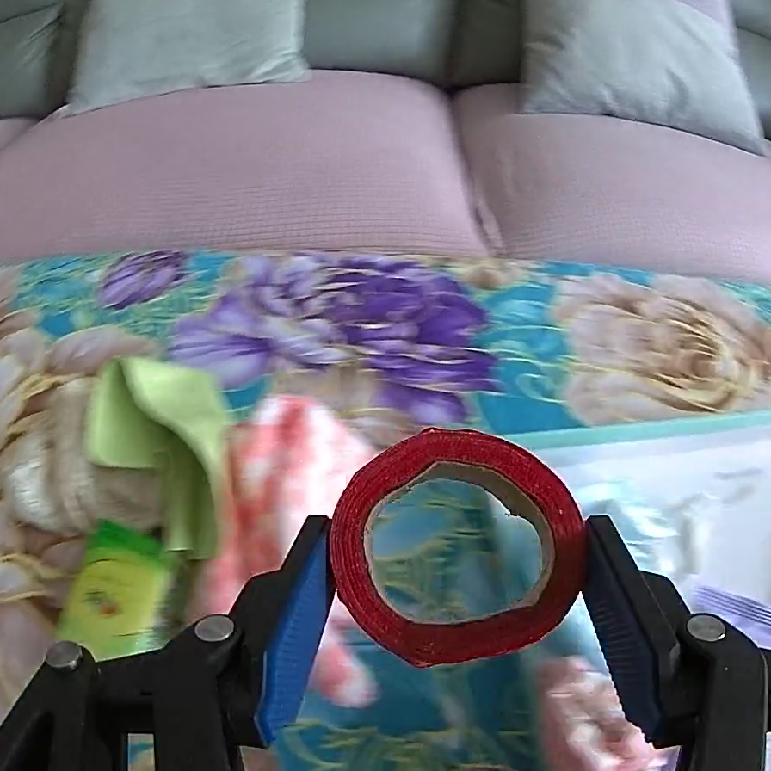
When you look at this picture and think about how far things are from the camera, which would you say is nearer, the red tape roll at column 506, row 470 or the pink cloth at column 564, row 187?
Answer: The red tape roll.
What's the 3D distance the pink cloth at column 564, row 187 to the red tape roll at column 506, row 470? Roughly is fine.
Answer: 47 centimeters.
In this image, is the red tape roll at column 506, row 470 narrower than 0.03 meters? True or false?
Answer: False.
